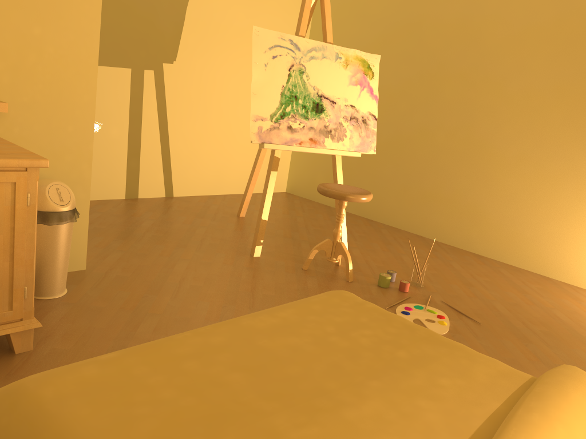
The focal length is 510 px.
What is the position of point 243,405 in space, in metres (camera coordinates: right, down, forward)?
(-0.10, 0.38, 1.04)

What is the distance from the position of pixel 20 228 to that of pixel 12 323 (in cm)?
35

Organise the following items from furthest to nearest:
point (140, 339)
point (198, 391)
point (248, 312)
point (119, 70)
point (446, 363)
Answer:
point (119, 70), point (248, 312), point (140, 339), point (446, 363), point (198, 391)

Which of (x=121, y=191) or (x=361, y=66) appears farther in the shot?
(x=121, y=191)

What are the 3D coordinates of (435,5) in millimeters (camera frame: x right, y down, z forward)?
(1241, -1870, 4429)

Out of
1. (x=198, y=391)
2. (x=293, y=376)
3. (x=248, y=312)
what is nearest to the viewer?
(x=198, y=391)

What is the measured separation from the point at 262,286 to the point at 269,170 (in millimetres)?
863

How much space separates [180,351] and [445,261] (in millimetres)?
3100

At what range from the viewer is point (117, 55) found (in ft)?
12.9

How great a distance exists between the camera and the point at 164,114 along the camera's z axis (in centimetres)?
439

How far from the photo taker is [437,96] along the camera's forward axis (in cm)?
447

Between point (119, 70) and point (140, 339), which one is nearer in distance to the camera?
point (140, 339)

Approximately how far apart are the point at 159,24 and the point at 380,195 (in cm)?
250

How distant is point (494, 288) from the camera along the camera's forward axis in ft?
11.3

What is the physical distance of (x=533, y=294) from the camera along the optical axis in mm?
3461

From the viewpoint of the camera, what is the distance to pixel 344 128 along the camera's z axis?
3571 millimetres

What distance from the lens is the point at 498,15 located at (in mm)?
4072

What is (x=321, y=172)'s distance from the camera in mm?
5417

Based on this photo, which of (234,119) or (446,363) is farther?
(234,119)

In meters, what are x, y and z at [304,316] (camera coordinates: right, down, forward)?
(0.03, 0.29, 1.51)

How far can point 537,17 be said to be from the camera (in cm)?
388

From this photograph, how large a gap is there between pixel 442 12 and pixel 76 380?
14.2 feet

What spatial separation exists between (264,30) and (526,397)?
8.83 feet
